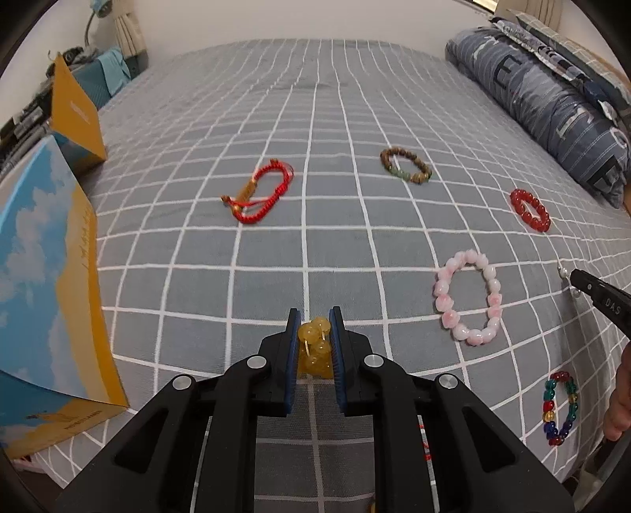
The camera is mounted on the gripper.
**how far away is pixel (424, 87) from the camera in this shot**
520 millimeters

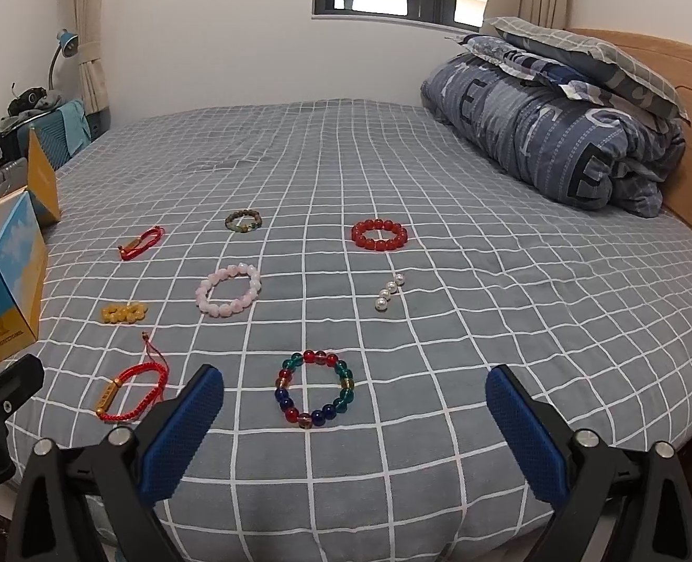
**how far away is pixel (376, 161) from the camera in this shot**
737 millimeters

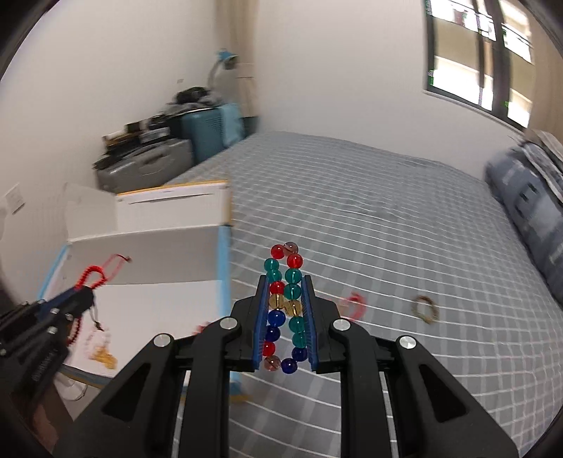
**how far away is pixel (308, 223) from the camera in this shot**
558 millimeters

